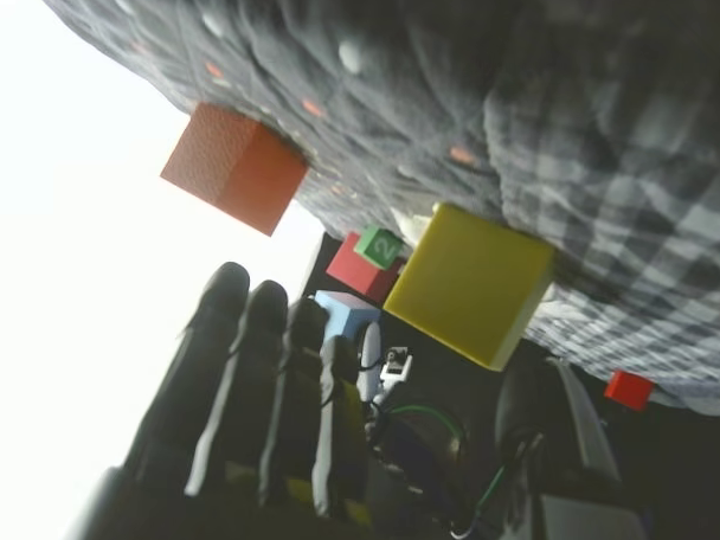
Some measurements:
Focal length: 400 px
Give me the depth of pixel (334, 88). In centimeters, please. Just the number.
12
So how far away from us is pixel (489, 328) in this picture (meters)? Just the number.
0.15
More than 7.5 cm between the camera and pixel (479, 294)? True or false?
true
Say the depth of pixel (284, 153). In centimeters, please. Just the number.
23
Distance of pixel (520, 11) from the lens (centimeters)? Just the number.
8
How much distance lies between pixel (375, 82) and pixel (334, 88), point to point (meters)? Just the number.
0.02
